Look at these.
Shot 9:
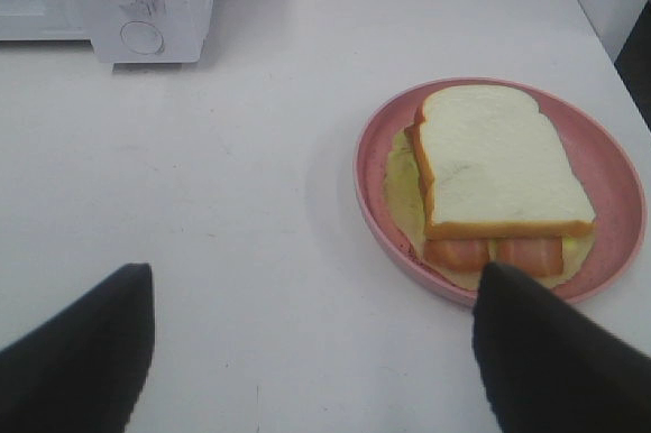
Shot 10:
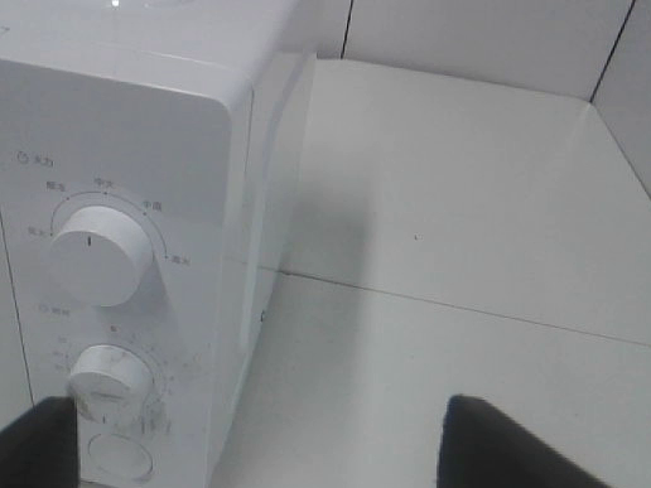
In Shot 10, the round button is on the left.
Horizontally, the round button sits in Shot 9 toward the left.
